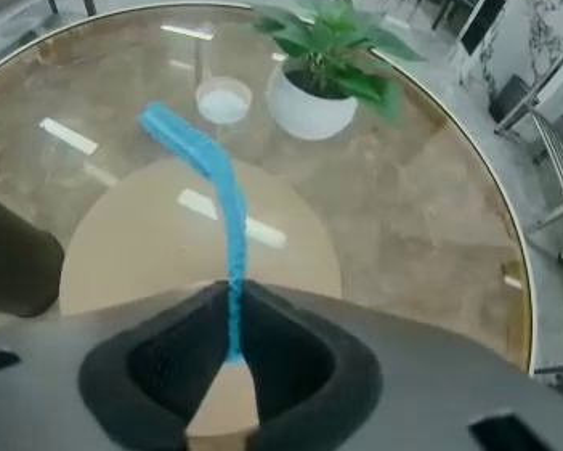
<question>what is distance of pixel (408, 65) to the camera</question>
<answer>Approximately 1.11 m</answer>
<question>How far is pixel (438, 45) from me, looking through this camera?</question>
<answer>Approximately 1.39 m</answer>
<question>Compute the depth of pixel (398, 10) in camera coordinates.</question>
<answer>Approximately 1.57 m</answer>
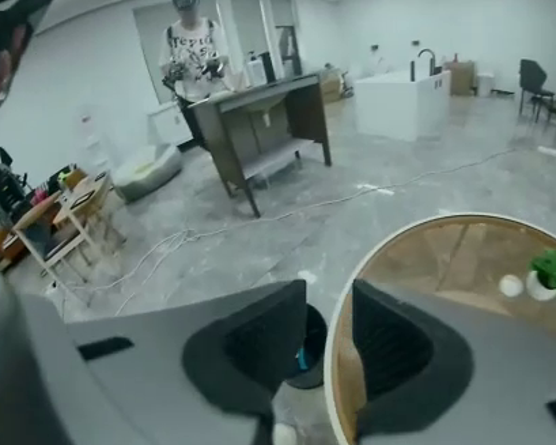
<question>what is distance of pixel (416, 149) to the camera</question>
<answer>Approximately 1.39 m</answer>
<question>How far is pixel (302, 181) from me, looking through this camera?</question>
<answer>Approximately 1.50 m</answer>
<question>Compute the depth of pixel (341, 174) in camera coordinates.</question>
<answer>Approximately 1.42 m</answer>
